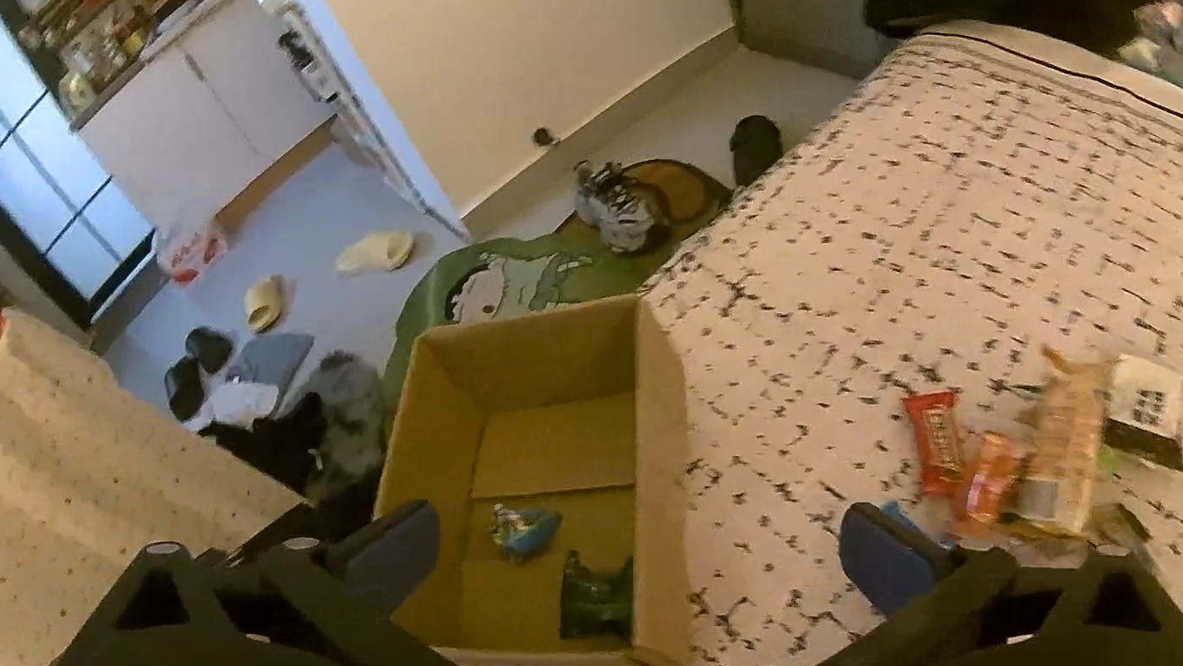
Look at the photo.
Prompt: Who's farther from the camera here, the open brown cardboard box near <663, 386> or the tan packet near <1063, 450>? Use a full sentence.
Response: In this photo, of the open brown cardboard box near <663, 386> and the tan packet near <1063, 450>, the more distant one is the open brown cardboard box.

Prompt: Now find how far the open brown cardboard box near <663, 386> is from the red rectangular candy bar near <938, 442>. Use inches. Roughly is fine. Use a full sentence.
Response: The vector from the red rectangular candy bar near <938, 442> to the open brown cardboard box near <663, 386> has a length of 6 inches.

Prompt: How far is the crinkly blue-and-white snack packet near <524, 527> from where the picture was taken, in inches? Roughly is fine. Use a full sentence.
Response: In camera coordinates, the crinkly blue-and-white snack packet near <524, 527> has a depth of 15 inches.

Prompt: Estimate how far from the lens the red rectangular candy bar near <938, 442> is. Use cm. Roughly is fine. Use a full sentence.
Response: From the lens, the red rectangular candy bar near <938, 442> is about 33 centimetres away.

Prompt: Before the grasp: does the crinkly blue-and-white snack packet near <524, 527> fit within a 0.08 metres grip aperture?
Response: Yep.

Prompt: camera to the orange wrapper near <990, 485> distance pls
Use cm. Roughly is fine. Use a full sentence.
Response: The camera sees the orange wrapper near <990, 485> at a depth of 28 centimetres.

